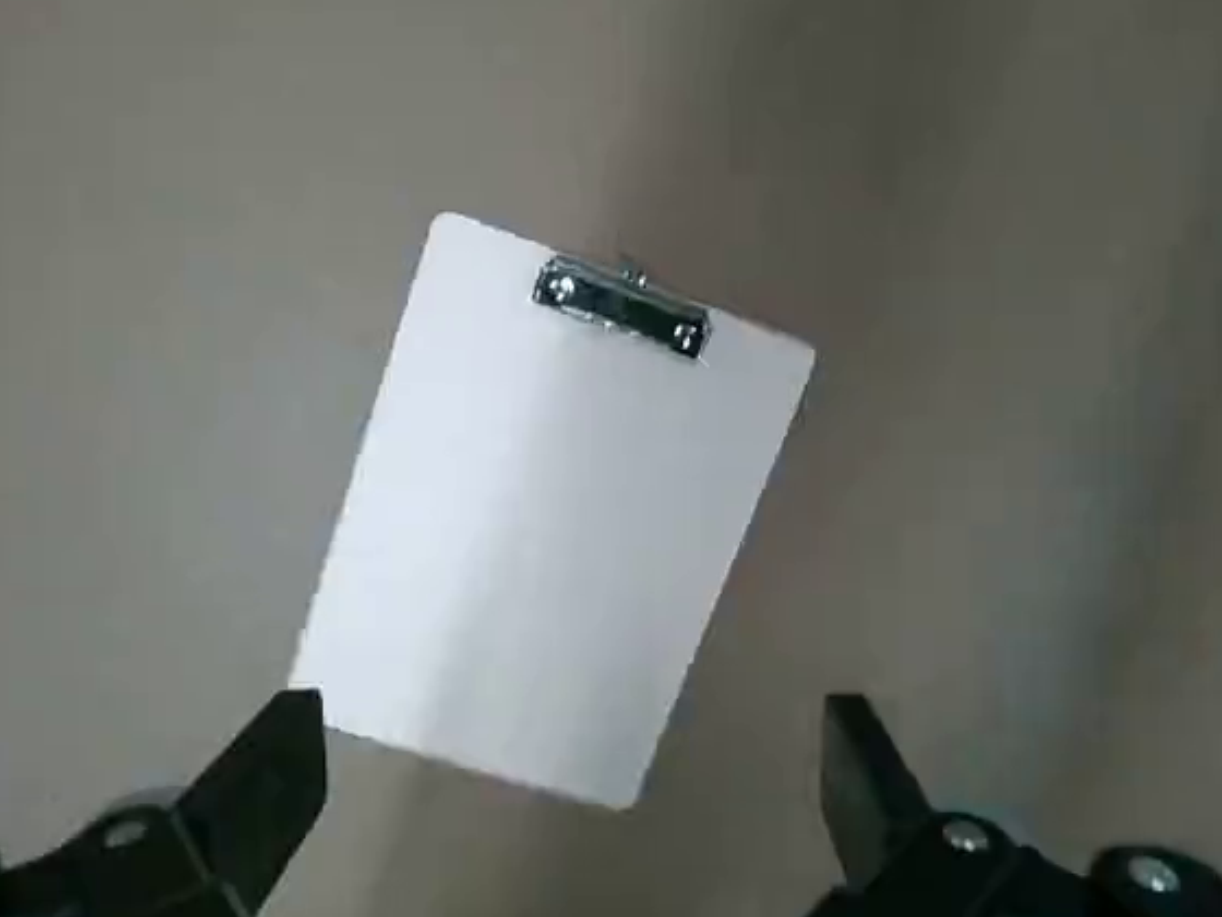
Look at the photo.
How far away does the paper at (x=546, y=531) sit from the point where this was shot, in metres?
0.488 m

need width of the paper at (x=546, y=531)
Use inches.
8.7 in

